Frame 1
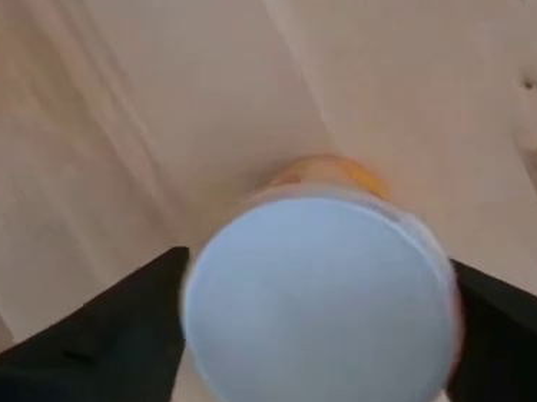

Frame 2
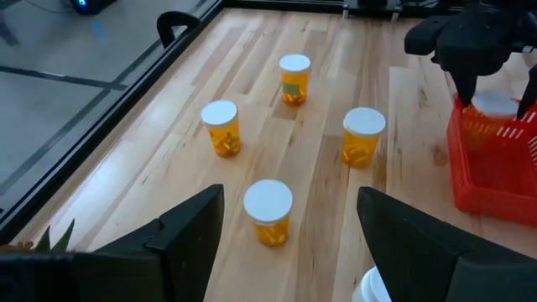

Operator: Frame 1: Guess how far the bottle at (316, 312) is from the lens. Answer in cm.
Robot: About 7.5 centimetres.
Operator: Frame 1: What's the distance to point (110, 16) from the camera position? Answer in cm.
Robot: Around 13.5 centimetres.
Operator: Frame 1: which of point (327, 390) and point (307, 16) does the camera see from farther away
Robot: Point (307, 16), I'd say.
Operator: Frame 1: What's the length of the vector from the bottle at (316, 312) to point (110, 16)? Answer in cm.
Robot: roughly 10.8 centimetres
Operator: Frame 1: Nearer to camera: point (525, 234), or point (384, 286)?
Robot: Point (384, 286) is in front.
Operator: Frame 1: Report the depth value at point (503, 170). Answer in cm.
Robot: Looks like 12.9 centimetres.
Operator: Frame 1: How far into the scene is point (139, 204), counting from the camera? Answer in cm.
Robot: Close to 14.8 centimetres.
